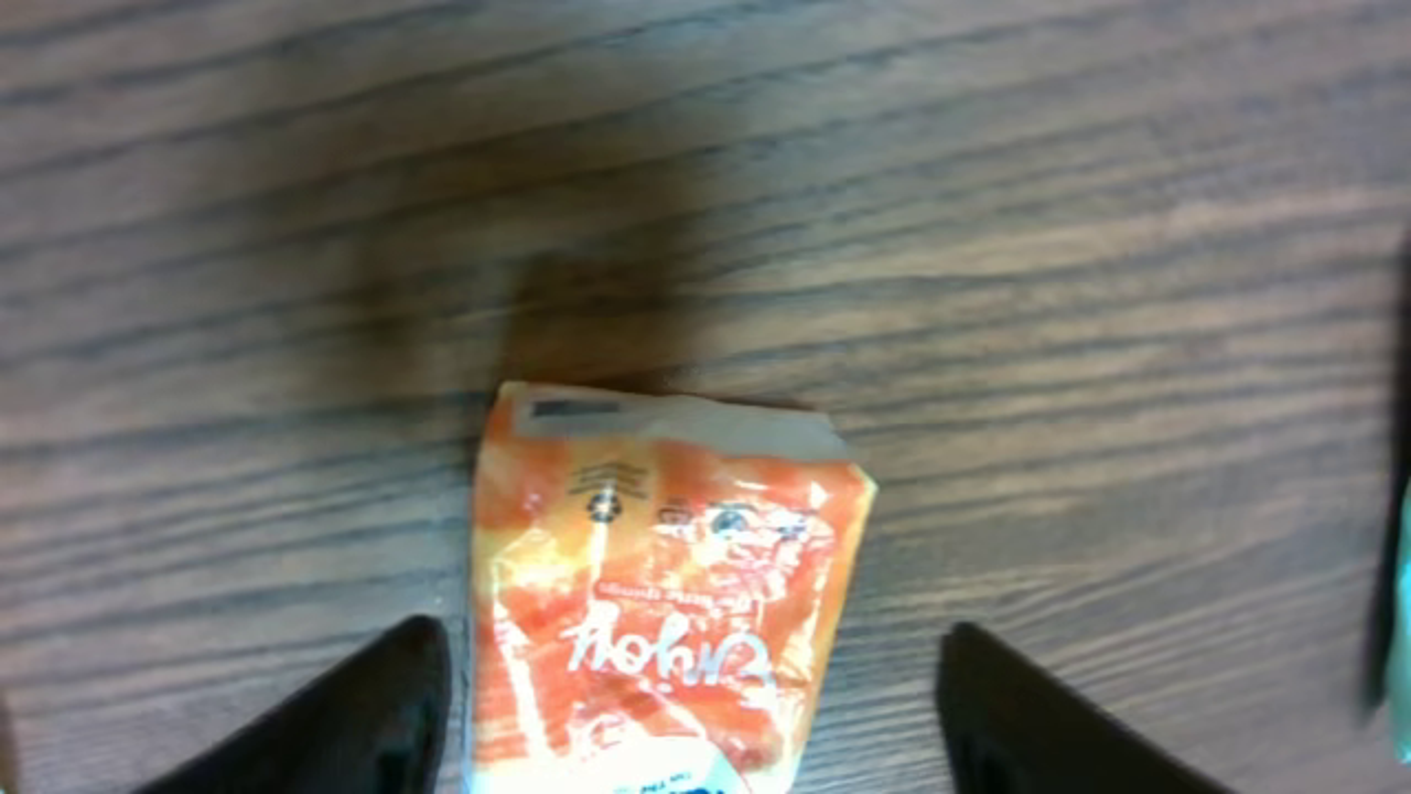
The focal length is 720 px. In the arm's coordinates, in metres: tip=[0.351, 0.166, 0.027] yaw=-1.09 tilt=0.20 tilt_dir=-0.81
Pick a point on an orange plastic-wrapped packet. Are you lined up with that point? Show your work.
Orange plastic-wrapped packet: pixel (673, 506)
Spot straight below the gripper: (690, 631)
Error right in the picture ≈ -0.002 m
Error up in the picture ≈ 0.020 m
Picture right, in the arm's axes = (cos(yaw), sin(yaw)) = (cos(-1.09), sin(-1.09)) = (0.462, -0.887)
Picture up, in the arm's axes = (-sin(yaw), cos(yaw)) = (0.887, 0.462)
Move = error right × picture right + error up × picture up = -0.002 × (0.462, -0.887) + 0.020 × (0.887, 0.462) = (0.017, 0.011) m
New position = tip + move = (0.351, 0.166) + (0.017, 0.011) = (0.368, 0.177) m
Length of the move = √(0.017² + 0.011²) = 0.02025 m
Lined up (within 0.02 m)? 0.02025 ≥ 0.02, so no
